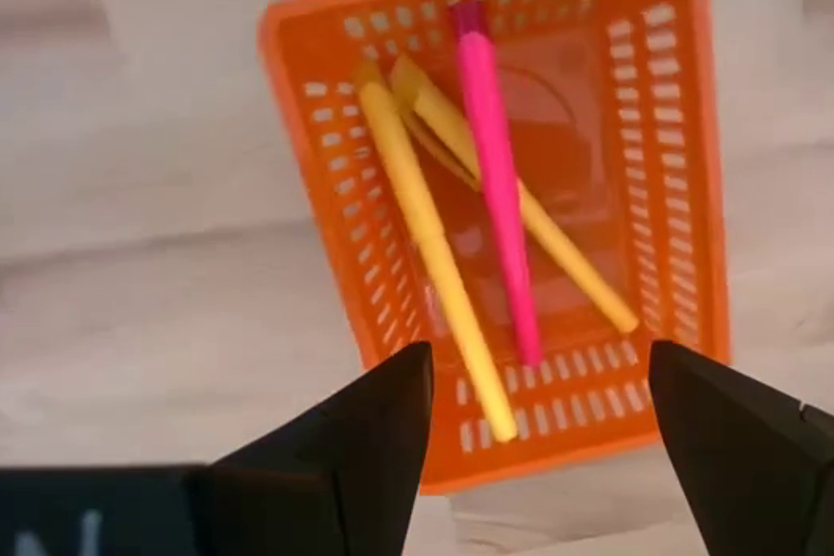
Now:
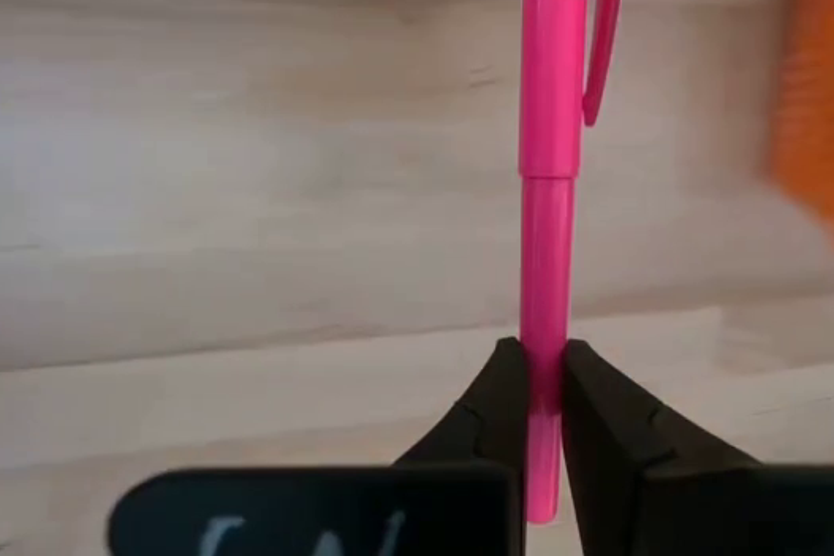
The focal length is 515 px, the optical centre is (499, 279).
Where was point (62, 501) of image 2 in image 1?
out of view
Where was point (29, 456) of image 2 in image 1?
out of view
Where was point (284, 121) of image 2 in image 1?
out of view
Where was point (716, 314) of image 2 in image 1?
[437, 496]
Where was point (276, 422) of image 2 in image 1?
out of view
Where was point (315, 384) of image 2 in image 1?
out of view
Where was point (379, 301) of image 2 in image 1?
hidden
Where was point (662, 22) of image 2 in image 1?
[249, 240]
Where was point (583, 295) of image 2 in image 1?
hidden
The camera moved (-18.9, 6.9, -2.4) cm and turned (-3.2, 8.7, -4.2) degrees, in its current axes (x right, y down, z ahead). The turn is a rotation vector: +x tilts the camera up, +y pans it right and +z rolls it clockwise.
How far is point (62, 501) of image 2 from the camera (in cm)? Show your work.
Same point in image 1: out of view, so can't triangulate
Depth by eye ≈ 23.3 cm
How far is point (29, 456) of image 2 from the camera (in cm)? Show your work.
Same point in image 1: out of view, so can't triangulate
Depth by eye ≈ 22.4 cm
